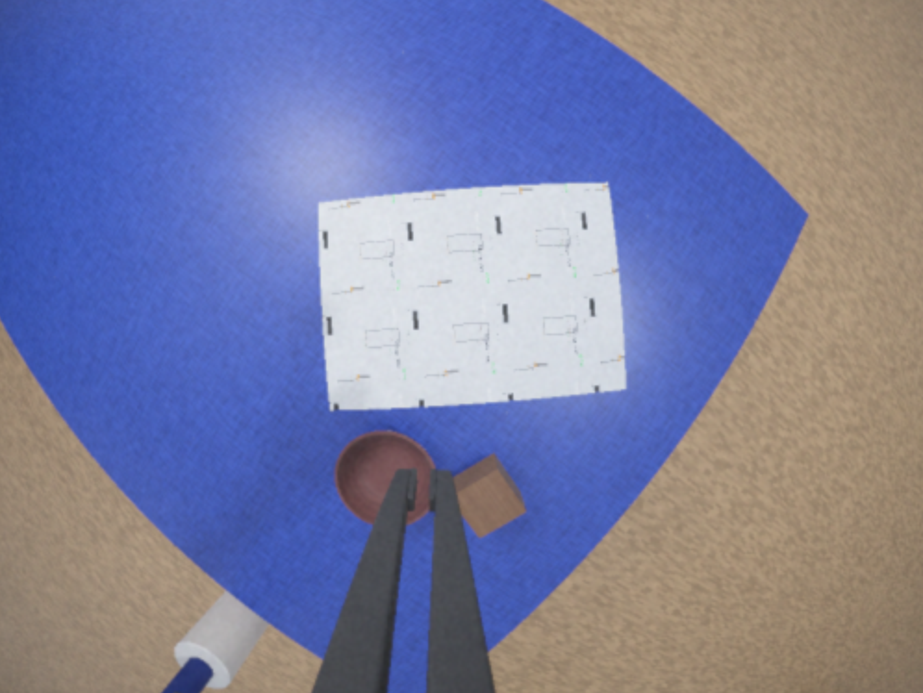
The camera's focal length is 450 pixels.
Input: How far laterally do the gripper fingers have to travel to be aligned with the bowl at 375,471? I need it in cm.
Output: Left: 6.8 cm
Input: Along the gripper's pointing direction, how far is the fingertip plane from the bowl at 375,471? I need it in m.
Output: 0.228 m
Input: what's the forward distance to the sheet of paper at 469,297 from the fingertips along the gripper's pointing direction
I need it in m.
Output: 0.282 m
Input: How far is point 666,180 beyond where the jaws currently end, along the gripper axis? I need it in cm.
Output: 31.5 cm
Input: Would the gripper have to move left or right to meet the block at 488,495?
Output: Right
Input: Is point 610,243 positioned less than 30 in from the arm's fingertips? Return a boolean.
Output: True
